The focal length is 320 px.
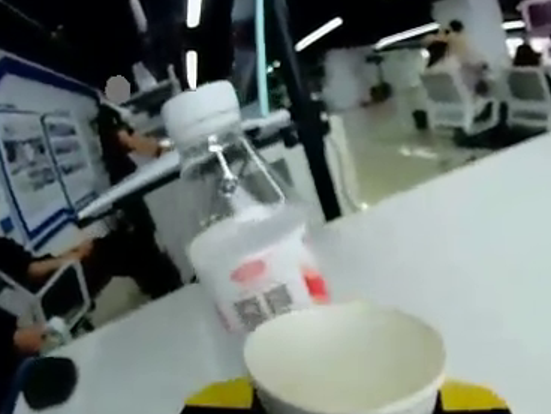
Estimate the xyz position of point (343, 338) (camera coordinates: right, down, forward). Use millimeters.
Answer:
(21, 42, 94)

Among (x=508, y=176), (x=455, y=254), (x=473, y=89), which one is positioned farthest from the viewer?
(x=473, y=89)

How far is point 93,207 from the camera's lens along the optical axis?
0.323m

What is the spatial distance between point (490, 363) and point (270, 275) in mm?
141

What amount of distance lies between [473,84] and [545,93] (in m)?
0.669

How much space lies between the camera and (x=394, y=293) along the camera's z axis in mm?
237

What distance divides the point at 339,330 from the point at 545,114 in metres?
2.607

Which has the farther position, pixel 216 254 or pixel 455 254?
pixel 455 254

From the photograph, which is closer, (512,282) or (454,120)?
(512,282)

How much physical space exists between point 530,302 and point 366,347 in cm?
17.0

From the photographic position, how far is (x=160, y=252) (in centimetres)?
163.4

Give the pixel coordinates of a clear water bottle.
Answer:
[241,251]

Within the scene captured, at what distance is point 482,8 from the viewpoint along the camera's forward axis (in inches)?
138.41

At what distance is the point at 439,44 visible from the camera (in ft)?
8.388

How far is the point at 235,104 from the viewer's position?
127 mm

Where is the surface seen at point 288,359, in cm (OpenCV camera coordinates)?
(0.2, 4.5, 8.7)

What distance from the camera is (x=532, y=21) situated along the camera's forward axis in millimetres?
1906

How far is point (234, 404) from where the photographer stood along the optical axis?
81mm
